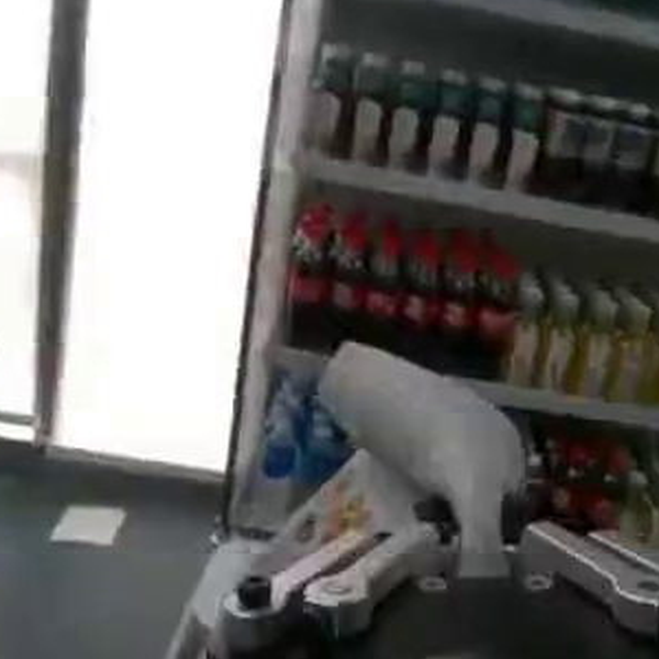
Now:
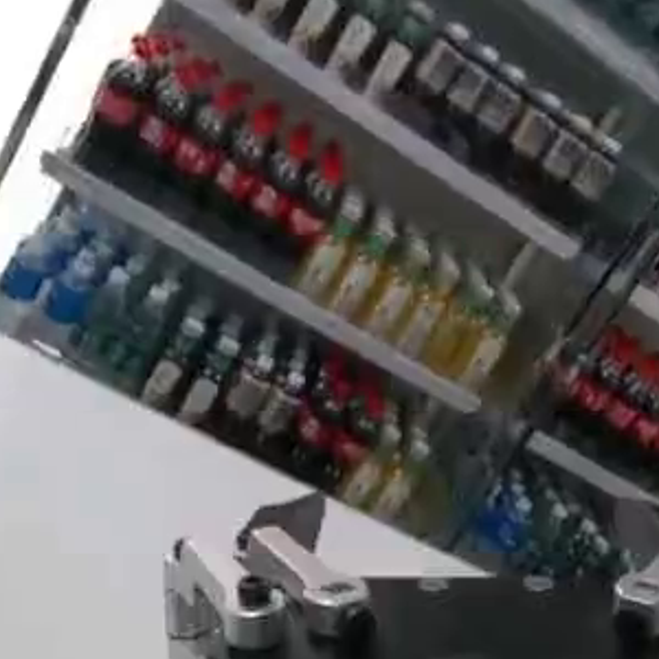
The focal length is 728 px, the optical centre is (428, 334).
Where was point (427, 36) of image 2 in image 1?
[542, 113]
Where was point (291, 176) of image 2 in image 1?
[469, 286]
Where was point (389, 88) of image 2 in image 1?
[528, 173]
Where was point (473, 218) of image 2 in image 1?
[632, 245]
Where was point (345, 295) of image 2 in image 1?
[553, 370]
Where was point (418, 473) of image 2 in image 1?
out of view
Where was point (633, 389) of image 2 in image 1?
out of view
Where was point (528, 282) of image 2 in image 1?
out of view
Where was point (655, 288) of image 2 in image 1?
out of view
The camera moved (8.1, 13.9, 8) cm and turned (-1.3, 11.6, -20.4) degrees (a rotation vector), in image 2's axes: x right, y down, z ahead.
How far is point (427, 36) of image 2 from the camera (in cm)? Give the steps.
Match in image 1: (542, 113)
Lens distortion: small
Corrected for the turn = (542, 113) rotated by (1.3, -11.6, 20.4) degrees = (469, 127)
Shift in y = 127 − 36 = 91 px
Pixels from centre = 127 − 334 = -207 px
Depth = (focal length × move down − pixels from centre × move ahead) / shift = (728 × 13.9 − (-207) × 8) / 91 = (10119.2 − (-1656)) / 91 = 11775.2 / 91 = 129.4 cm
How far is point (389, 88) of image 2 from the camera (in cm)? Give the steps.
Match in image 1: (528, 173)
Lens distortion: small
Corrected for the turn = (528, 173) rotated by (1.3, -11.6, 20.4) degrees = (435, 177)
Shift in y = 177 − 88 = 89 px
Pixels from centre = 177 − 334 = -157 px
Depth = (focal length × move down − pixels from centre × move ahead) / shift = (728 × 13.9 − (-157) × 8) / 89 = (10119.2 − (-1256)) / 89 = 11375.2 / 89 = 127.8 cm
